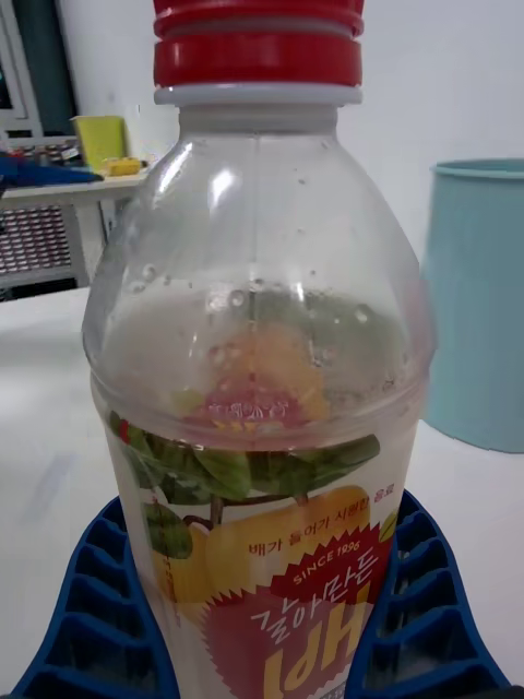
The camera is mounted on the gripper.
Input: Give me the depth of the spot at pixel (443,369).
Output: 0.37 m.
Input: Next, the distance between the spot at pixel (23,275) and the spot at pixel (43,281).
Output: 0.14 m
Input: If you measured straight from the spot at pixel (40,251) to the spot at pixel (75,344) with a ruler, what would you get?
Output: roughly 2.73 m
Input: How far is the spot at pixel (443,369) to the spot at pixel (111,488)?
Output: Straight line: 0.29 m.
